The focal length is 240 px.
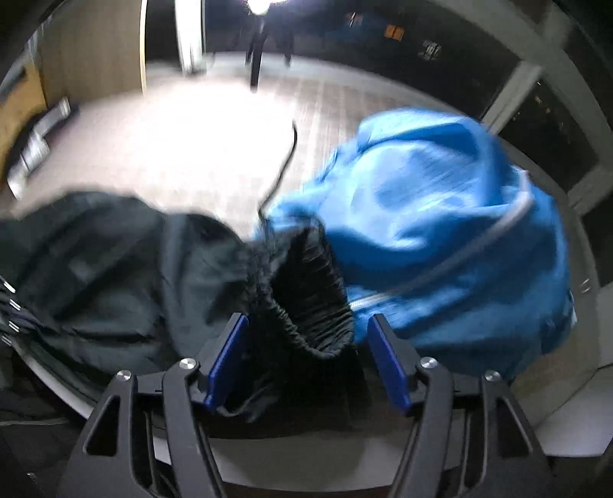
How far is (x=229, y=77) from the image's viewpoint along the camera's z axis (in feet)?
1.62

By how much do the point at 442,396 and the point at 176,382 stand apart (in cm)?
8.0

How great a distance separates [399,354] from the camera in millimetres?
76

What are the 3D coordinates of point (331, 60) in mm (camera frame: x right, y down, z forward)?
(62, -469, 426)

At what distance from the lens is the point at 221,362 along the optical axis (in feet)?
0.24

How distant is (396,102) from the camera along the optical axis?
0.52 m

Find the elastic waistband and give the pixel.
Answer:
(306,306)

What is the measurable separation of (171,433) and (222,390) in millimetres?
33

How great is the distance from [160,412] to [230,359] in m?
0.04

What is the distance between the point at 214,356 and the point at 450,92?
716mm

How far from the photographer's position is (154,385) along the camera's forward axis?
0.192ft

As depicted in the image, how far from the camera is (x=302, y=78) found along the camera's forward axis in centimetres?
50.5

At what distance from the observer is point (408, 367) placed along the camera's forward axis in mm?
68

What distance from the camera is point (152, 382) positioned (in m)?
0.06

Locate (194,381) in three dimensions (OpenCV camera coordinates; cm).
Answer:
(-3.7, 4.1, 6.4)
